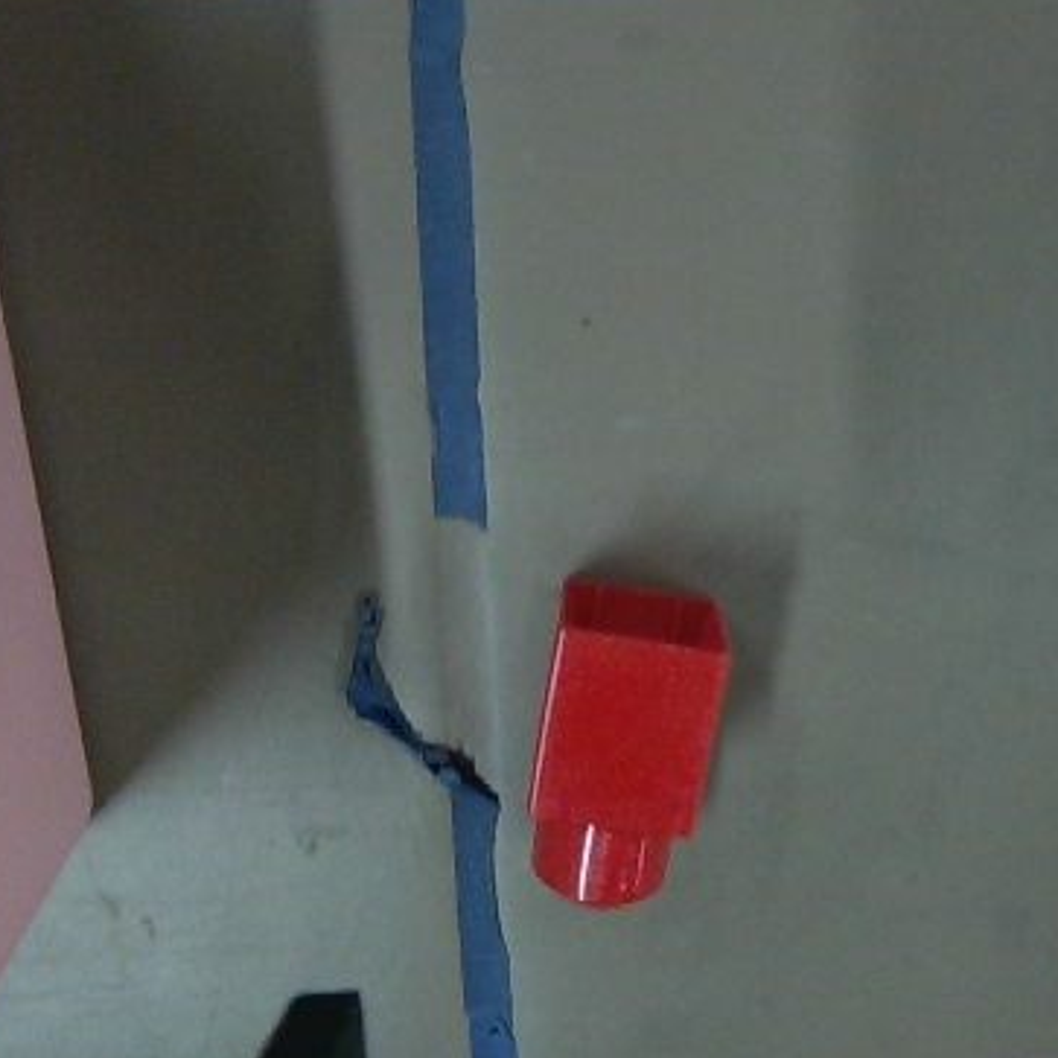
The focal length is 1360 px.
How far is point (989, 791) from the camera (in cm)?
28.0
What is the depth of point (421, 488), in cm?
26.1
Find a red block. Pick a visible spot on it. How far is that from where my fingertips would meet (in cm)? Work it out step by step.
Where the fingertips would meet: pixel (767, 1015), depth: about 16.0 cm
Red block: pixel (645, 657), depth: about 23.8 cm
Forward = object depth - fingertip depth = 23.8 - 16.0 = 7.8 cm
Right of the fingertips: about -1.6 cm
Down from the fingertips: about -3.5 cm
Straight-line distance = sqrt(forward^2 + right^2 + down^2) = sqrt(7.8^2 + (-1.6)^2 + (-3.5)^2) = 8.7 cm
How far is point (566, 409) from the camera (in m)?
0.258
